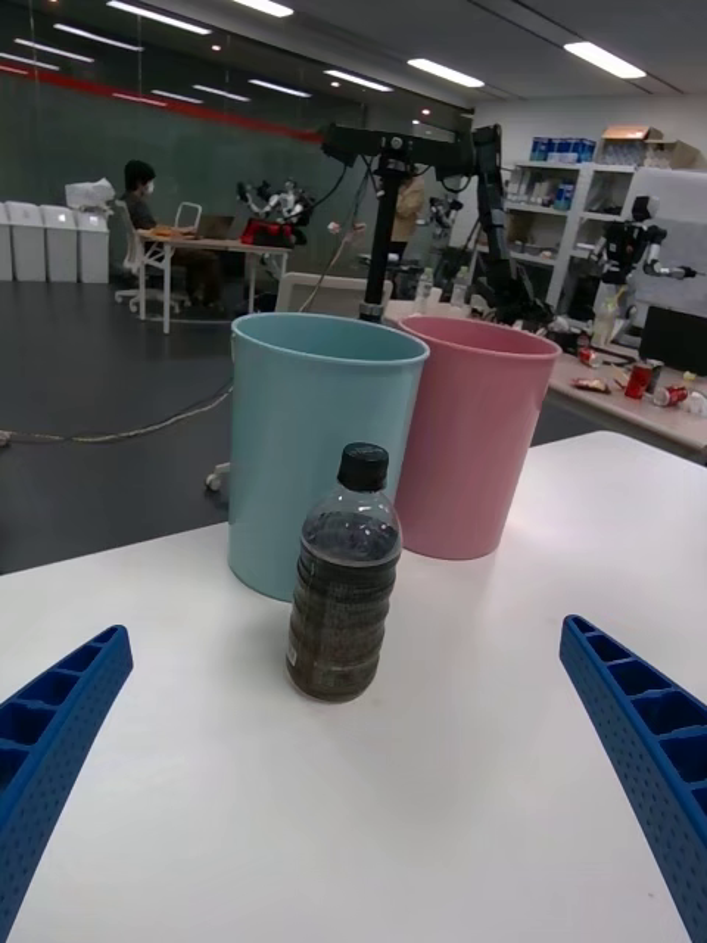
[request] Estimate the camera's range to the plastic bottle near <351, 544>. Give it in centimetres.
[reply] 36.2 centimeters.
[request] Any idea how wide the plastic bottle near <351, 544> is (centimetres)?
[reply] 6.6 centimeters.
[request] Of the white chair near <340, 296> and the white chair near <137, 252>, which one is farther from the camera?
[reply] The white chair near <137, 252>.
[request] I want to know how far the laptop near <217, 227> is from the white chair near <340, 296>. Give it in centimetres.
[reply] 315.7 centimeters.
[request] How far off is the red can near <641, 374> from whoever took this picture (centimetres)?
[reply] 170.0 centimeters.
